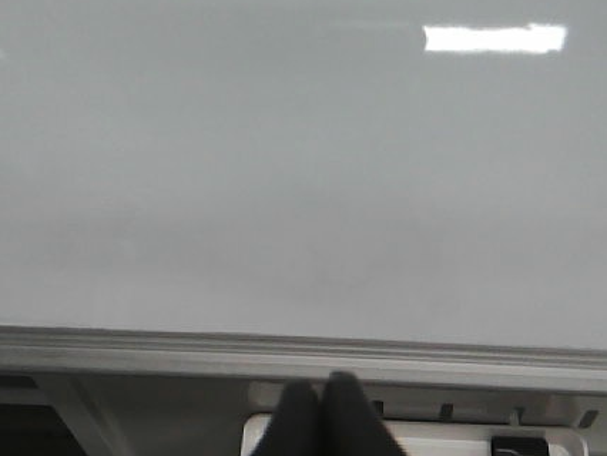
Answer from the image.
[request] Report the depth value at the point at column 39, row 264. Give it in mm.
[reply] 290
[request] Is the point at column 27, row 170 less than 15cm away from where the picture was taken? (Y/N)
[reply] N
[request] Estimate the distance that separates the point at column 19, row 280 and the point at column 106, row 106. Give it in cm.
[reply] 8.4
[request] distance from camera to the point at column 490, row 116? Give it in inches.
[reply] 10.0
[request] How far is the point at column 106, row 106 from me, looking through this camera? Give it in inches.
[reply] 10.6
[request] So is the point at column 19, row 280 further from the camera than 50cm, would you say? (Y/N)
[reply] N
